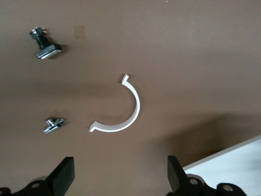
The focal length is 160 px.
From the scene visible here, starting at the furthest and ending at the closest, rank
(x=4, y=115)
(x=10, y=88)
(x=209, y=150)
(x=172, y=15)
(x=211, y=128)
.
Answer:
(x=209, y=150) > (x=211, y=128) > (x=4, y=115) > (x=10, y=88) > (x=172, y=15)

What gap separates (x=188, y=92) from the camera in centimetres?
46.4

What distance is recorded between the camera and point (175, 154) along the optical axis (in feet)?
1.813

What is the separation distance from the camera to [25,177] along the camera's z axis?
0.521 m

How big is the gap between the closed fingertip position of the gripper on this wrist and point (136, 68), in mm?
296

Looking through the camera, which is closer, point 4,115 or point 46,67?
point 46,67

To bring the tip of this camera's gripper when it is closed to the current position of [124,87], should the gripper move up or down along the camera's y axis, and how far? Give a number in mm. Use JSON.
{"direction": "up", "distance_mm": 95}

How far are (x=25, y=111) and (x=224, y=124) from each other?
0.615m

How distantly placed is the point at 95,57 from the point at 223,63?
1.157 feet

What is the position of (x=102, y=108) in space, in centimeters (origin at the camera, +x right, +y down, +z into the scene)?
(-8.4, 2.4, 45.4)

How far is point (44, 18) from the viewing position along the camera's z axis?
355 millimetres

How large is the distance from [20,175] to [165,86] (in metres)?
0.549

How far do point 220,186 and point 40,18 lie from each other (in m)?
0.436

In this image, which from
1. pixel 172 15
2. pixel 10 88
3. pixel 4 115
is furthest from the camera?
pixel 4 115

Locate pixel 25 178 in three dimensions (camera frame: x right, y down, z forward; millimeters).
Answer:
(-354, 261, 522)

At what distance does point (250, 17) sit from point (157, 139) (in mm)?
421

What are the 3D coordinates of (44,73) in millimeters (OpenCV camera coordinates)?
(-224, -67, 400)

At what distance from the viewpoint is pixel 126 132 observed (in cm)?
49.5

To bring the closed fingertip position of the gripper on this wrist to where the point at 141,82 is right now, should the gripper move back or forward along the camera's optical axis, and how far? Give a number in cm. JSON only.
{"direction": "forward", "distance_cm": 27.3}

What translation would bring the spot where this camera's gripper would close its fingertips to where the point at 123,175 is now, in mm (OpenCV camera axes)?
(-20, 209, 401)

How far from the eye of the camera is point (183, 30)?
0.396 m

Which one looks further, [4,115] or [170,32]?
[4,115]

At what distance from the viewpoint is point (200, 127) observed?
20.42 inches

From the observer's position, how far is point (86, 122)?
467mm

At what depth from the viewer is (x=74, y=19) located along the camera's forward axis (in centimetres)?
36.2

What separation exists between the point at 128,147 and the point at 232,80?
37.7cm

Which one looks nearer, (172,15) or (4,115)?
(172,15)
